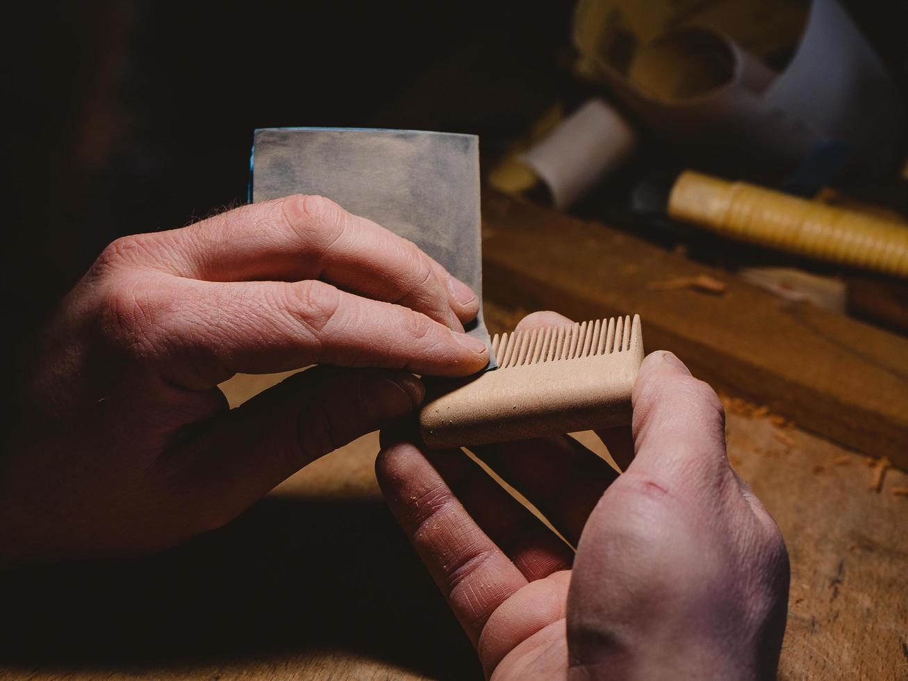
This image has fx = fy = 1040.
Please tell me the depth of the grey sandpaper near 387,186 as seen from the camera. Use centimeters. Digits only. 36.3
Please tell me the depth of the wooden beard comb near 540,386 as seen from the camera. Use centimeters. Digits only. 33.1
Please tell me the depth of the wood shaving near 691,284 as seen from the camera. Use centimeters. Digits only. 49.7
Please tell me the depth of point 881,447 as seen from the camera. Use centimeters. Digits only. 43.3
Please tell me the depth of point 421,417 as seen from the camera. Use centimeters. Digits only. 34.4
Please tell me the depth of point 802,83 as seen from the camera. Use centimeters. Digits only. 52.9
